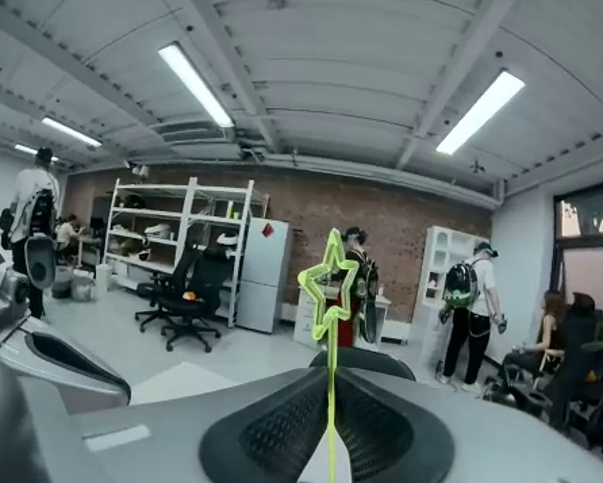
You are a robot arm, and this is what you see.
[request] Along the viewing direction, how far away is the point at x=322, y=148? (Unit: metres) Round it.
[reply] 3.21 metres
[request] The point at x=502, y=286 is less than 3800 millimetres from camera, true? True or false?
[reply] true
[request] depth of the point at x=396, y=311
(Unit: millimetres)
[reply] 2825 millimetres
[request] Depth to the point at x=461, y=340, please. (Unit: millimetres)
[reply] 1667 millimetres
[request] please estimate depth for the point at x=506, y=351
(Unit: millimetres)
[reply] 1727 millimetres
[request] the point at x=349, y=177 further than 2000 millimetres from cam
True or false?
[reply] true
